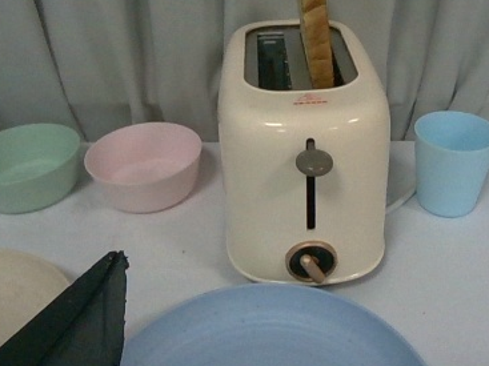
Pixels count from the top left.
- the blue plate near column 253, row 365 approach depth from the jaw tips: 16.1 centimeters
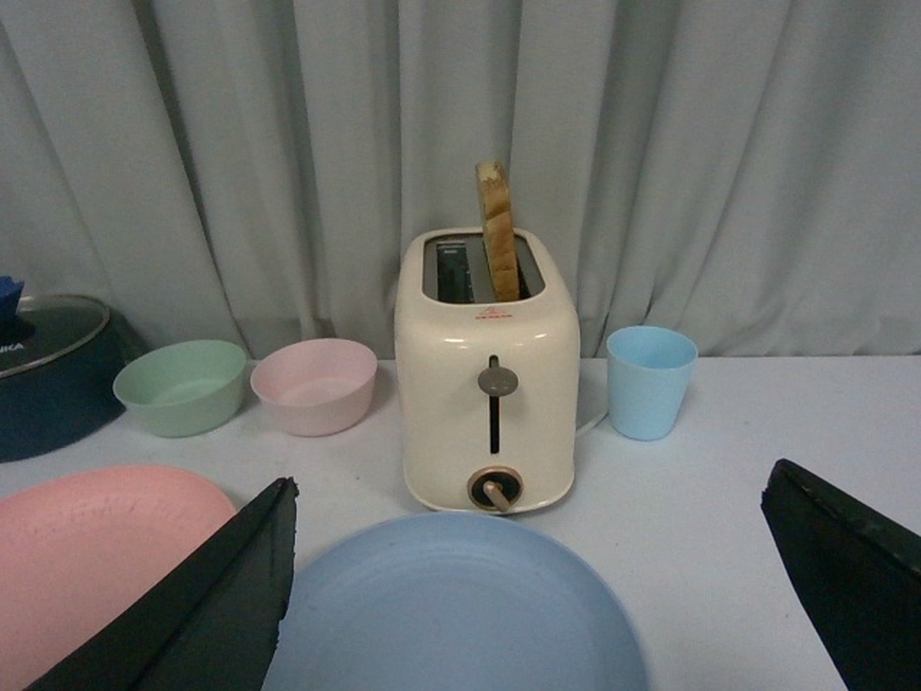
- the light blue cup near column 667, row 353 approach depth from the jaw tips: 36.8 centimeters
